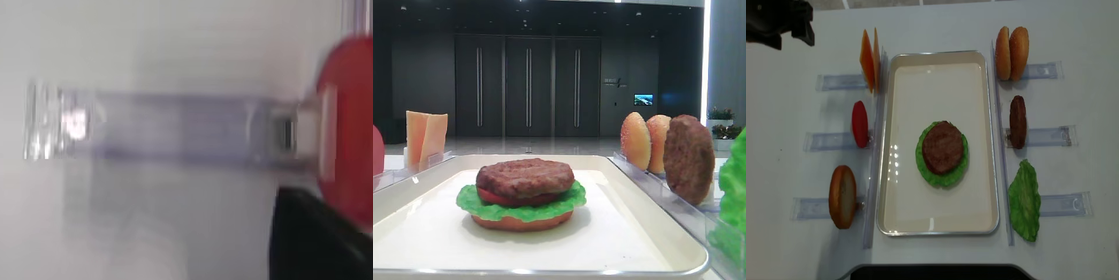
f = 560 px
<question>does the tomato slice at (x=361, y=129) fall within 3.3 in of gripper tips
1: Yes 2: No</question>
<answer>2: No</answer>
